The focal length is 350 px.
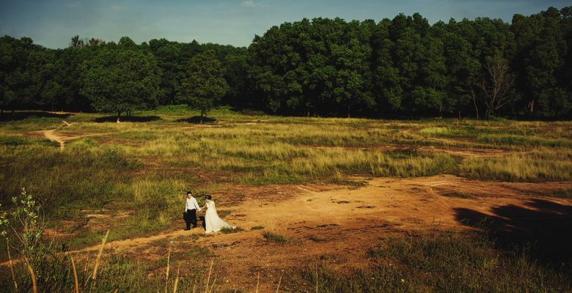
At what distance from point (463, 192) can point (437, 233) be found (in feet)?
19.6

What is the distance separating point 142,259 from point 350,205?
7.92m

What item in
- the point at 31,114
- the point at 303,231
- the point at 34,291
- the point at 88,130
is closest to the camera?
the point at 34,291

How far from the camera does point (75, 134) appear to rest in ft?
125

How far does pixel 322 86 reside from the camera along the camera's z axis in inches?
2478

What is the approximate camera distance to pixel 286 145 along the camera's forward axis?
27875 mm

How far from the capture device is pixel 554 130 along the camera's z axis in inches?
1497

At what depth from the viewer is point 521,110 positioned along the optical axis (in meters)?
56.1

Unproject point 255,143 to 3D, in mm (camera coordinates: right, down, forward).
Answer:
(-2587, -218, 29812)

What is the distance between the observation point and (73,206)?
1338 cm

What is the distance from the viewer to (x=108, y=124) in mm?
45750

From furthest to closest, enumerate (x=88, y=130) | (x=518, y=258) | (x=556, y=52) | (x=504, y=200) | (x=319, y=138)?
(x=556, y=52)
(x=88, y=130)
(x=319, y=138)
(x=504, y=200)
(x=518, y=258)

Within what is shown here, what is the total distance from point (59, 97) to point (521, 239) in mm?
78530

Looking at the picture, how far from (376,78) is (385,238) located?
51310mm

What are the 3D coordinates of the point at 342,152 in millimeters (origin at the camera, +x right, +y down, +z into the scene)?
(3962, 440, 24766)

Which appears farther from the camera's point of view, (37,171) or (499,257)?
(37,171)

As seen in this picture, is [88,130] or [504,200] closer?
[504,200]

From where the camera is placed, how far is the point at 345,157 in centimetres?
2297

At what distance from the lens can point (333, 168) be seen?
2094 centimetres

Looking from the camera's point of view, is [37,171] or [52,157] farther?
[52,157]

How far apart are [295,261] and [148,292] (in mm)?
3640

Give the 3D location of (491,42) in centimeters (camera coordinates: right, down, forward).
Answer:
(3430, -1742, 5847)

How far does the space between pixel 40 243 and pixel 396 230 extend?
933cm
